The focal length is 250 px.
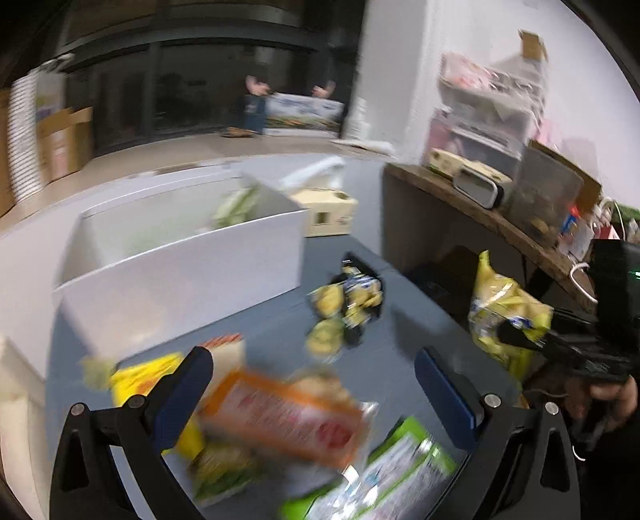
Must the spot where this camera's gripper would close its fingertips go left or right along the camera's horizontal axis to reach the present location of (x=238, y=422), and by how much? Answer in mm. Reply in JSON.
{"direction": "left", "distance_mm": 60}

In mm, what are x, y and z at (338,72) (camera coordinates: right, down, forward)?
(101, -915, 817)

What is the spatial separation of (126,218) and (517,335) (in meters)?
0.506

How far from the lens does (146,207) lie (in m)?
0.313

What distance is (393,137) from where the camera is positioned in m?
0.687

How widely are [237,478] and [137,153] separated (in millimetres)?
780

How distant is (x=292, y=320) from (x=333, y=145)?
2.004 feet

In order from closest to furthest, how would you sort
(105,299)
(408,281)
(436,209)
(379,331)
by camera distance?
(105,299) < (379,331) < (408,281) < (436,209)

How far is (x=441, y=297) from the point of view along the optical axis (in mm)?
1161

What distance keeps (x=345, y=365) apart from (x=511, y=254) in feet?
3.770

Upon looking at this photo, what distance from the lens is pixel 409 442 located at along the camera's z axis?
178 mm

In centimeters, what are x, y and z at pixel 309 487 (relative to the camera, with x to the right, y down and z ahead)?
(-0.5, 17.8, 15.2)

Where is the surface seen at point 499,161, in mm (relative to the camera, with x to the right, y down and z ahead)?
(605, -380, 574)

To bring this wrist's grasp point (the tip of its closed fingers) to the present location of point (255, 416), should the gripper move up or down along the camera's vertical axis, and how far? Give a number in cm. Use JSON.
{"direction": "down", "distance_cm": 7.6}

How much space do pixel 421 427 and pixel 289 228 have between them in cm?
25.5

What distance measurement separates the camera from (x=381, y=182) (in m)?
0.710

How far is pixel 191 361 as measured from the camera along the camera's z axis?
89 mm

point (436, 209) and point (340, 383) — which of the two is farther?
point (436, 209)

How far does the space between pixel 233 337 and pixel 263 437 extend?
0.125 m

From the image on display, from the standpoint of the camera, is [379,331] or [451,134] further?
[451,134]

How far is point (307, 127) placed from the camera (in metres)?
0.772

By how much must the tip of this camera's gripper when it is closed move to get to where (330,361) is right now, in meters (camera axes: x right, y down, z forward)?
(0.016, 0.059, 0.131)

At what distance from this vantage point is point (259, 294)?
30.4 centimetres

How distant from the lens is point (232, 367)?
0.728ft

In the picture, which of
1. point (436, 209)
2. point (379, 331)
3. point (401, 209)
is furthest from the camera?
point (436, 209)

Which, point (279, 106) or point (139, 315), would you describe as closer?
point (139, 315)

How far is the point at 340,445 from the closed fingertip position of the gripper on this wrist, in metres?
0.103
